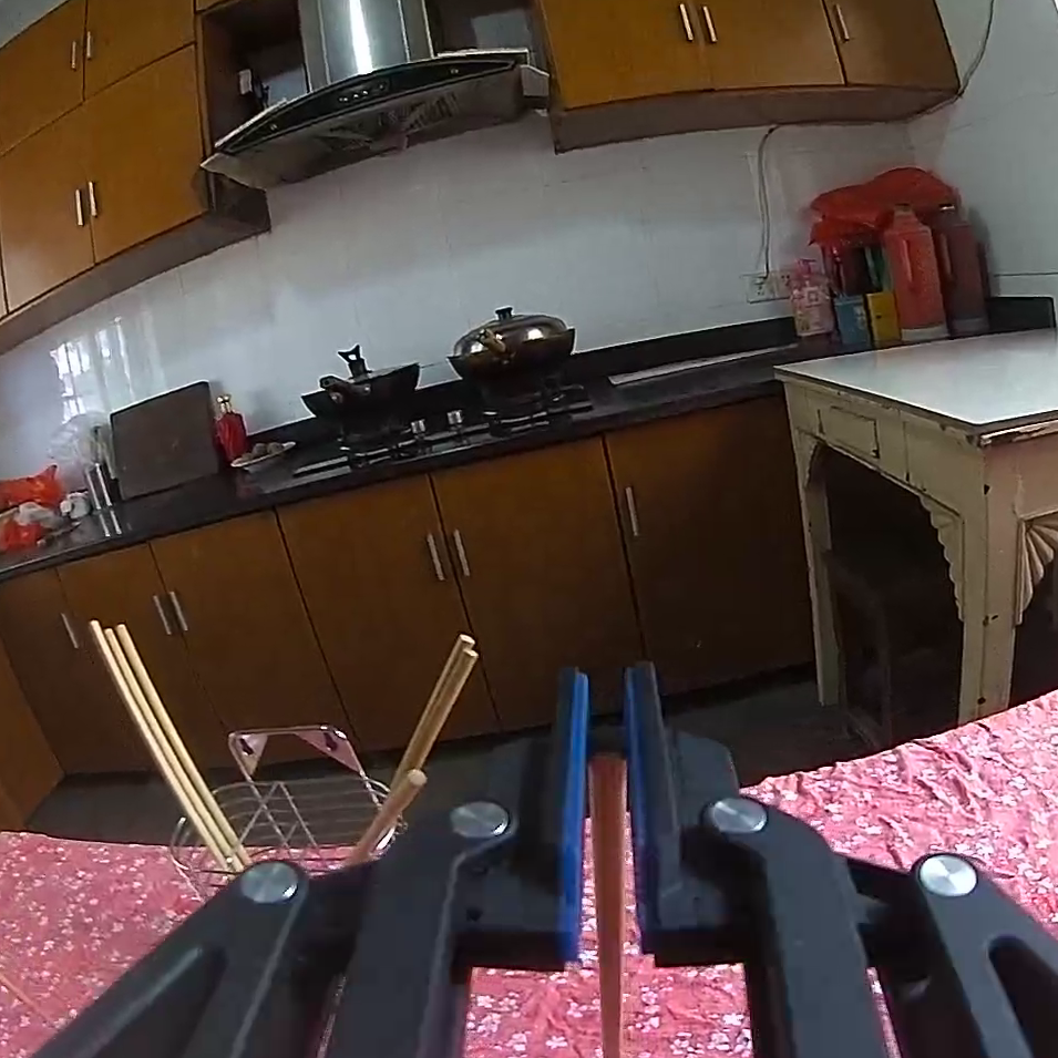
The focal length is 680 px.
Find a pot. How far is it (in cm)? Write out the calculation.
Location: (512, 345)
Edges: (452, 352), (574, 330)
Apparent size = sqrt((574 - 452)^2 + (352 - 330)^2) = 124 px
Actual size: about 30.1 cm
Depth = focal length * actual size / apparent size = 680 * 30.1 / 124 = 165.1 cm
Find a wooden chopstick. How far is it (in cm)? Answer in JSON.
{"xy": [414, 779], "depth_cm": 30.1}
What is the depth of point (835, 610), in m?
1.414
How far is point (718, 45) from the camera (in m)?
1.389
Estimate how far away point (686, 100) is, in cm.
146.5
